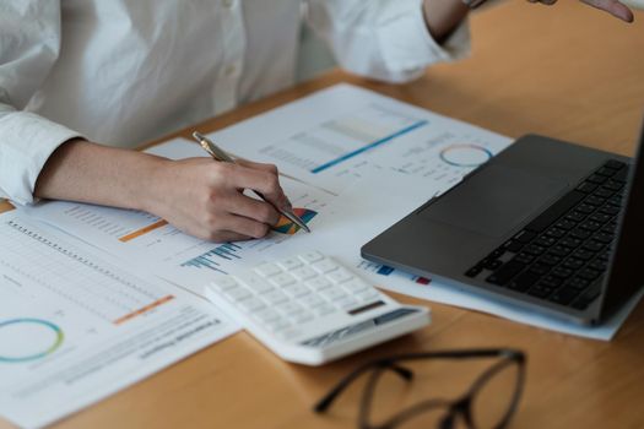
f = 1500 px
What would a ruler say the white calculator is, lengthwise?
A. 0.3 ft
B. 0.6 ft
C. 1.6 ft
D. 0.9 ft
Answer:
B.
